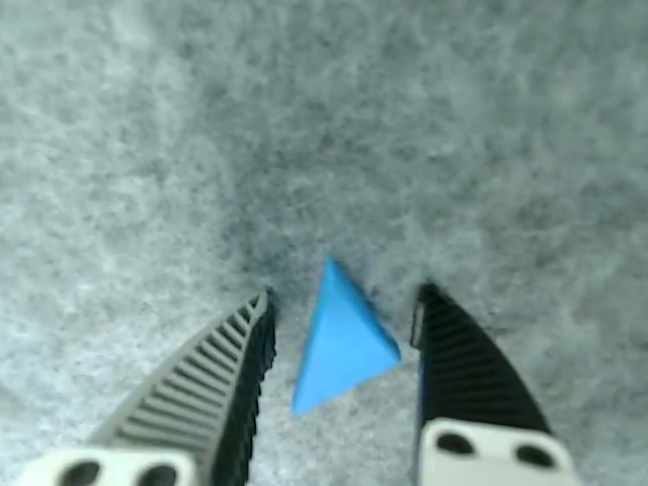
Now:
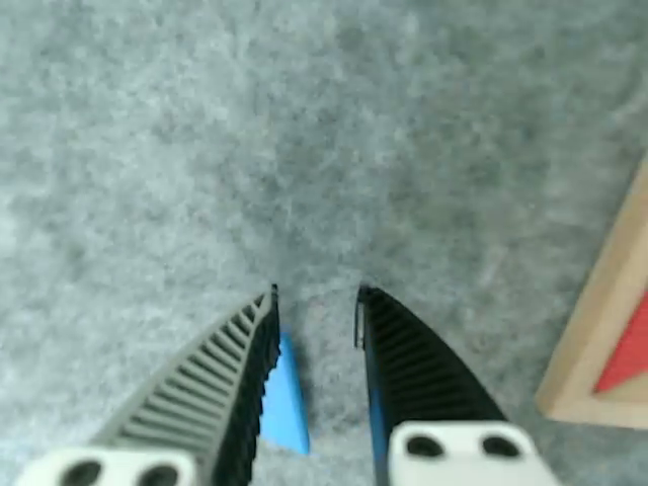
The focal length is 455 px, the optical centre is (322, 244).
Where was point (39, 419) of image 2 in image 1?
[132, 321]
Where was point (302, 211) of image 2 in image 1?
[521, 46]
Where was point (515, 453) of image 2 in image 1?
on the gripper
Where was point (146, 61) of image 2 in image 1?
out of view
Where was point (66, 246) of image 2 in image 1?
[200, 83]
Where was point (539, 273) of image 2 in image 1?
out of view
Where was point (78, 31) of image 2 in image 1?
out of view
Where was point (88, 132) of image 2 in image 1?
out of view
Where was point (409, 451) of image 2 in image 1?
on the gripper
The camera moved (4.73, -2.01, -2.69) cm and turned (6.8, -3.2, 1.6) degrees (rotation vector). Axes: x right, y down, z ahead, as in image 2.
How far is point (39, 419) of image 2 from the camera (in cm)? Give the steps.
Match in image 1: (132, 321)
Lens distortion: small
Corrected for the turn = (132, 321) rotated by (-6.8, 3.2, -1.6) degrees = (159, 381)
Parallax in x = 159 - 39 = 120 px
Pixels from centre = 159 - 322 = -163 px
Depth = (focal length * move right - pixels from centre * move ahead) / parallax = (455 * 4.73 - (-163) * (-2.69)) / 120 = (2152.15 - 438.47) / 120 = 1713.68 / 120 = 14.3 cm
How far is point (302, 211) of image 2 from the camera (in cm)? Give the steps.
Match in image 1: (521, 46)
Lens distortion: small
Corrected for the turn = (521, 46) rotated by (-6.8, 3.2, -1.6) degrees = (538, 98)
Parallax in x = 538 - 302 = 236 px
Pixels from centre = 538 - 322 = 216 px
Depth = (focal length * move right - pixels from centre * move ahead) / parallax = (455 * 4.73 - 216 * (-2.69)) / 236 = (2152.15 - (-581.04)) / 236 = 2733.19 / 236 = 11.6 cm
